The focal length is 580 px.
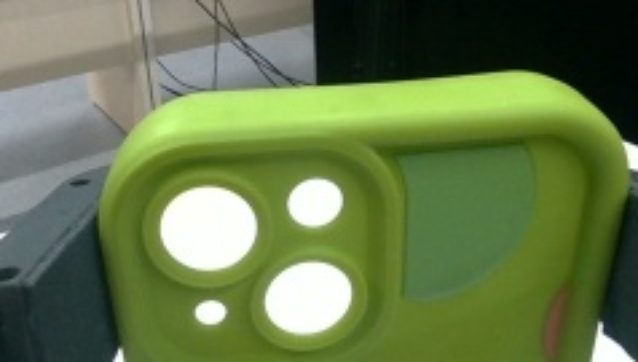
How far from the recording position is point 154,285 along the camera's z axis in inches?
3.14

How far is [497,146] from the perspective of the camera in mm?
77

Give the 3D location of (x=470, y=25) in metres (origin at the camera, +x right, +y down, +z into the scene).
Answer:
(0.354, -0.365, 1.349)

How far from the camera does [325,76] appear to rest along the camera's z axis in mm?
1549

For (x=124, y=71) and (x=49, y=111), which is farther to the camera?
(x=49, y=111)

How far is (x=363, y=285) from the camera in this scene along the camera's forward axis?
0.080m

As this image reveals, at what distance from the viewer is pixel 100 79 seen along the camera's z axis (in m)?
2.048

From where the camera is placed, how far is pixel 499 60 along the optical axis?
52.01 inches

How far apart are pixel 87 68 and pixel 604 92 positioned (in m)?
1.322

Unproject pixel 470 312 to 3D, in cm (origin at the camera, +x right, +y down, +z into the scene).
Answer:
(2.2, 1.9, 8.6)

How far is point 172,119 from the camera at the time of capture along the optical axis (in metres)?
0.075

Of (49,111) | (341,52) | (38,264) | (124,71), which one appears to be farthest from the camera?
(49,111)

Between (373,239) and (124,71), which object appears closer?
(373,239)

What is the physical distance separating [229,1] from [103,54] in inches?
15.98

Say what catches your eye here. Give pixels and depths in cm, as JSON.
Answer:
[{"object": "green phone case", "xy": [363, 277], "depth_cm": 8.0}]

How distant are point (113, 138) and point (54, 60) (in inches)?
18.12

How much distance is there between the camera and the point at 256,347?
8.2 centimetres
